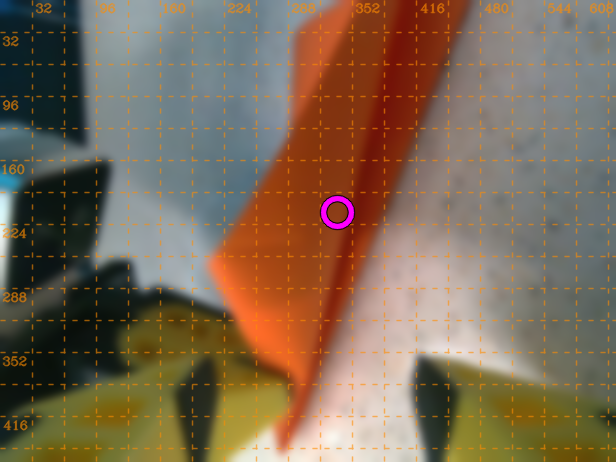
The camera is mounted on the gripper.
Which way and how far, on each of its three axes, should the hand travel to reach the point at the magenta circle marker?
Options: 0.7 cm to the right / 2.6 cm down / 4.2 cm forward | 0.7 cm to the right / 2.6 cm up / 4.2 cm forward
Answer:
0.7 cm to the right / 2.6 cm up / 4.2 cm forward
